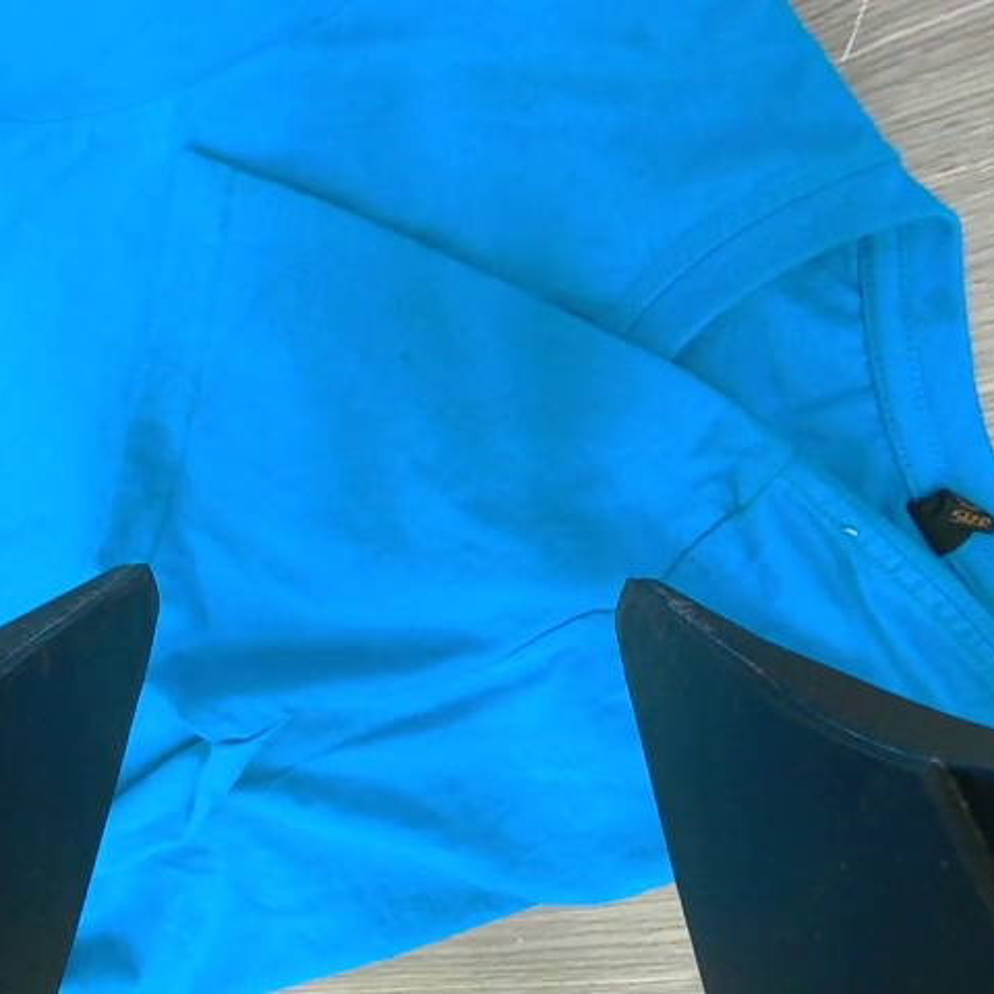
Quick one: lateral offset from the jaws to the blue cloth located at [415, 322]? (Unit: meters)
right: 0.008
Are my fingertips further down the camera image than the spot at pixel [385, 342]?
yes
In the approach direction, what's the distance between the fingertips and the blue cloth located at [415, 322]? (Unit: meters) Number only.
0.110
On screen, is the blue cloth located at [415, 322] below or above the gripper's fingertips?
above
